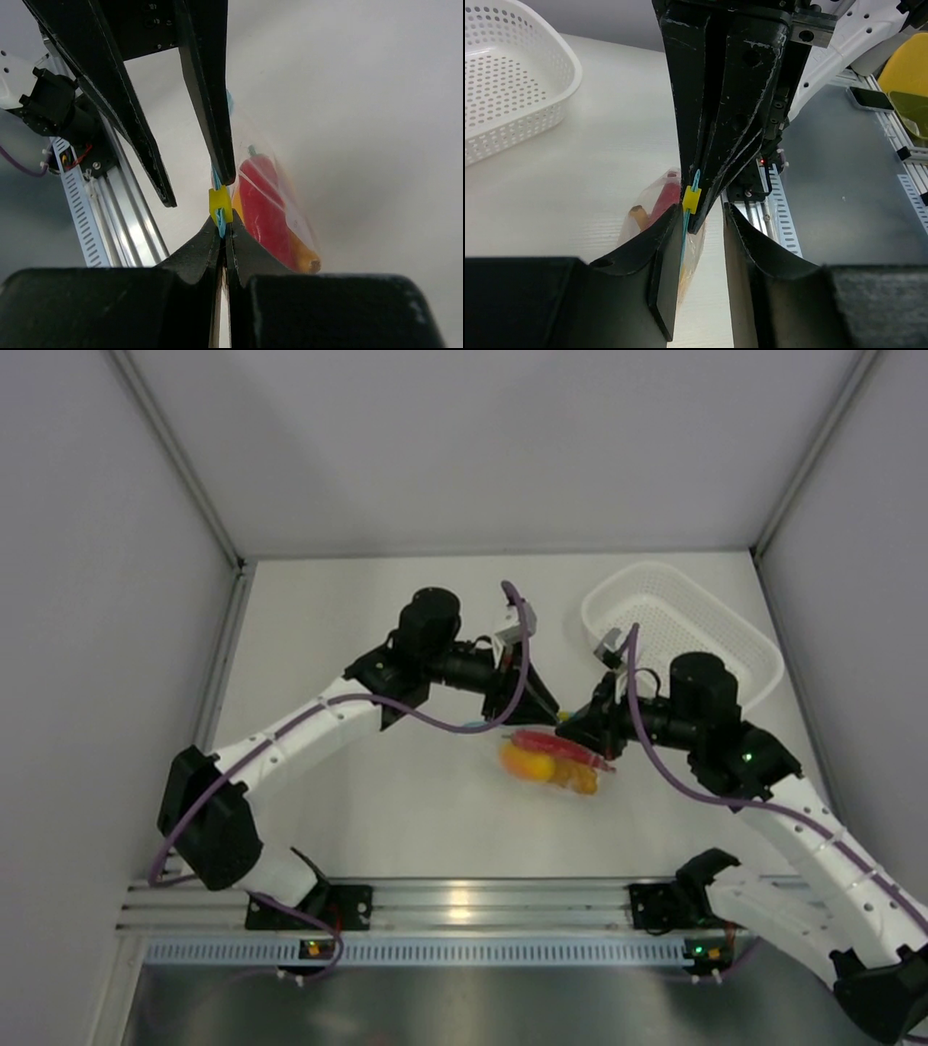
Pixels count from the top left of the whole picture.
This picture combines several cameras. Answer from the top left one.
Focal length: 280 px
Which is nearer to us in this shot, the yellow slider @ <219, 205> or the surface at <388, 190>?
yellow slider @ <219, 205>

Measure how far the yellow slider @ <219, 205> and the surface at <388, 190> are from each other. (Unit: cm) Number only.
30.1

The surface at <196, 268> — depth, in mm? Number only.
74

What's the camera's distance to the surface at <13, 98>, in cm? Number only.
38.2

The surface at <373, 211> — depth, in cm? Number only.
34.4

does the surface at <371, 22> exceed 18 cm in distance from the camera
Yes

